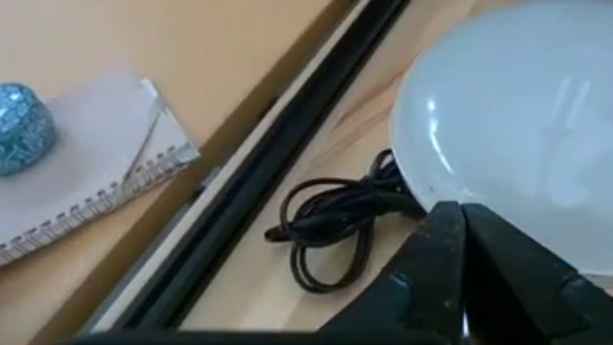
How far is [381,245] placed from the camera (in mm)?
303

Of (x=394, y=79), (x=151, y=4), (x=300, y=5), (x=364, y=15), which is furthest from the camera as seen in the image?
(x=151, y=4)

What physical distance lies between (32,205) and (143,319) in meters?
0.138

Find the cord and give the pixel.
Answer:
[334,220]

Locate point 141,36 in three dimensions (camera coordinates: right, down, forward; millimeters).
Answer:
(-145, -123, 509)

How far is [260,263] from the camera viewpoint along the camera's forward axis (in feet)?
1.030

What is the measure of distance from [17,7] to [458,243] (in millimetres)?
626

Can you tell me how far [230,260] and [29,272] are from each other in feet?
0.411

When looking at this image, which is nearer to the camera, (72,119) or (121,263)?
(121,263)

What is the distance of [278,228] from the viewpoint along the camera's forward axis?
0.320 m

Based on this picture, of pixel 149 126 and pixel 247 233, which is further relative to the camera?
pixel 149 126

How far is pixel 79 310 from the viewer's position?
13.34 inches

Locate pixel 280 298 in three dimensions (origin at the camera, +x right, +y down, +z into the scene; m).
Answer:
(-0.012, 0.066, 0.297)

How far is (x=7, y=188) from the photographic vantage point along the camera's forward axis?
39.4cm

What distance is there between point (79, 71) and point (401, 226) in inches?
12.84

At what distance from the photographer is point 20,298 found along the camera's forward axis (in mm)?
343

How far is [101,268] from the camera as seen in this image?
13.71 inches

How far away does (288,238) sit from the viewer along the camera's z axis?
310 millimetres
